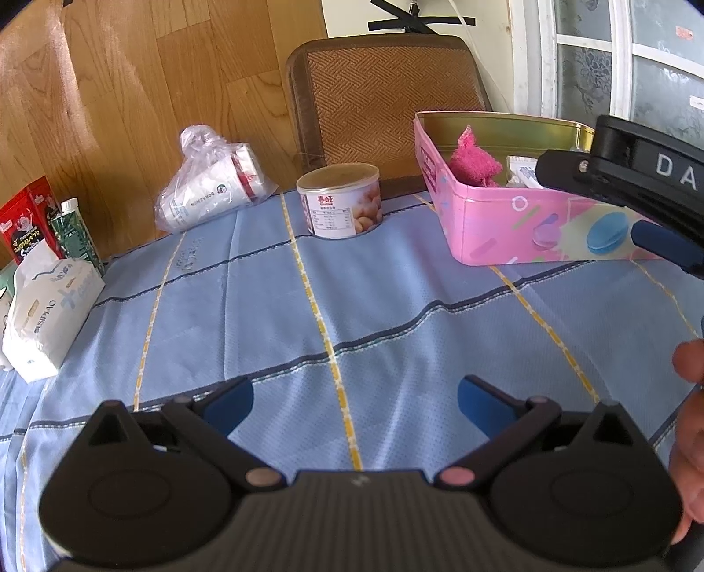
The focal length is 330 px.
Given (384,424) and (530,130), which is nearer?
(384,424)

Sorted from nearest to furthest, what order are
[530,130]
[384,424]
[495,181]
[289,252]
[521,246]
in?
1. [384,424]
2. [521,246]
3. [289,252]
4. [495,181]
5. [530,130]

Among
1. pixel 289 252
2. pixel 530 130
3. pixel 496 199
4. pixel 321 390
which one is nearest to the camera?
pixel 321 390

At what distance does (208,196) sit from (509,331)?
1.321ft

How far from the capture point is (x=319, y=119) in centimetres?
45.0

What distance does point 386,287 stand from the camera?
255 mm

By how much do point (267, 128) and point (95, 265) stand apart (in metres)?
0.348

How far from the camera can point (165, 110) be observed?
380 mm

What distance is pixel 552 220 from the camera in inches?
8.85

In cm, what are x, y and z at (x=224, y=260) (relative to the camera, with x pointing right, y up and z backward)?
(-14.7, 4.5, -33.0)

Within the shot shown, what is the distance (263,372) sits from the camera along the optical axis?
20.8cm

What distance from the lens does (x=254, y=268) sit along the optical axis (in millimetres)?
305

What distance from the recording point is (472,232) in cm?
24.2

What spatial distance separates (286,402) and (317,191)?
0.194 meters

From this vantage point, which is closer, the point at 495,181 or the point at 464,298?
the point at 464,298

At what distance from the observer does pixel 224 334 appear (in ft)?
0.792

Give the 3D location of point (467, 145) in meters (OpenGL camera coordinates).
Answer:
(0.125, 0.183, -0.337)

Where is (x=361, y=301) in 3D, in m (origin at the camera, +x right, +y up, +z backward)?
(0.001, 0.001, -0.247)

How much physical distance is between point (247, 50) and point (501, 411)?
1.812 ft

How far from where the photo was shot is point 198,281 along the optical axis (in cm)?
30.4

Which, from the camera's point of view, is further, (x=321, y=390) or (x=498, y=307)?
(x=498, y=307)

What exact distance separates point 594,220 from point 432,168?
16.9 cm

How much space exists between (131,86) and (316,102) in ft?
1.004
